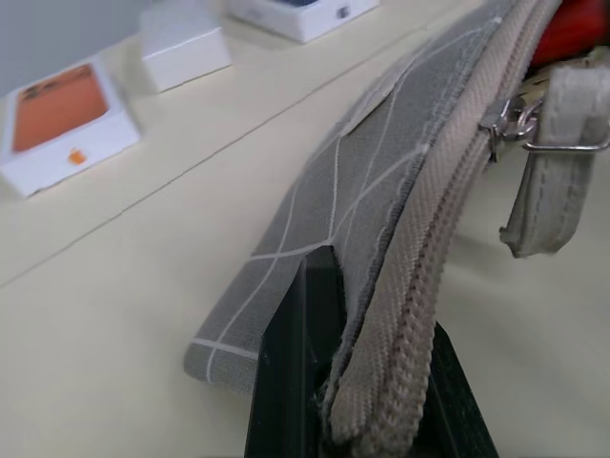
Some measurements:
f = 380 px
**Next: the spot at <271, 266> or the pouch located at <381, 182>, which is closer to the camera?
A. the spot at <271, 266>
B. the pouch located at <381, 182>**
B

